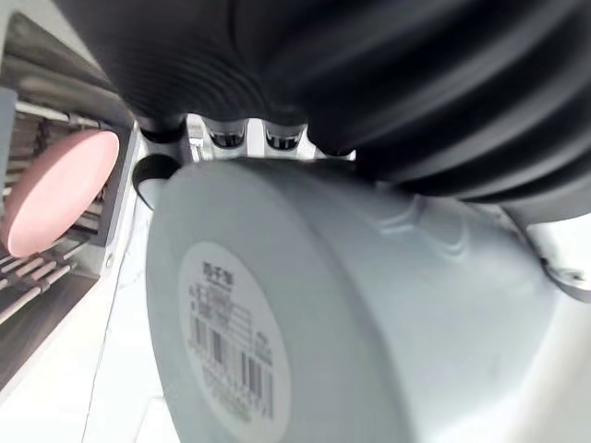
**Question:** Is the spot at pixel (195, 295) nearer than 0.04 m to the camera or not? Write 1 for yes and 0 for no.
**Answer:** 0

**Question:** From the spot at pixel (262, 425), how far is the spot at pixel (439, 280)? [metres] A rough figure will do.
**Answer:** Roughly 0.05 m.

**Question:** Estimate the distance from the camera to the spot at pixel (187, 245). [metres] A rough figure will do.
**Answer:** Roughly 0.08 m.

